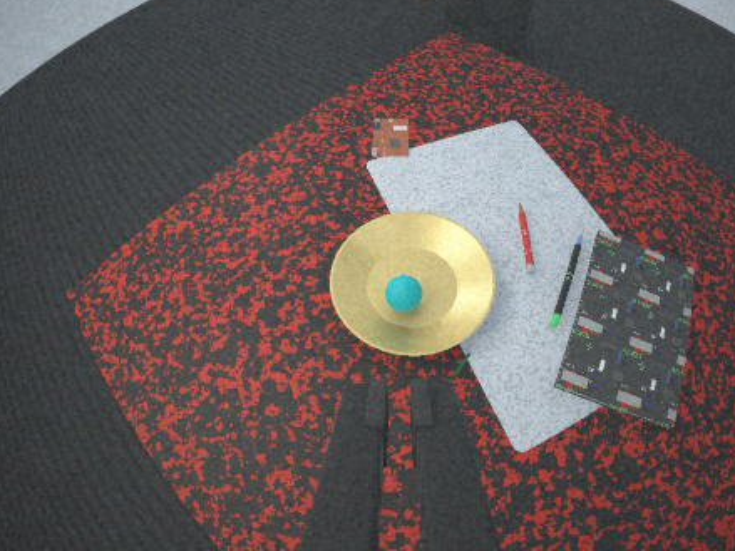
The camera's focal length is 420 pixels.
**What is the separation between the fingertips and the pen at x=526, y=242?
a: 58.6 cm
b: 40.5 cm**
b

**Closer to the jaws, the pen at x=566, y=285 or is it the ball at x=404, y=293?
a: the ball
b: the pen**
a

**Is the gripper more to the left than the plate at x=424, y=257 is?
a: Yes
b: No**
a

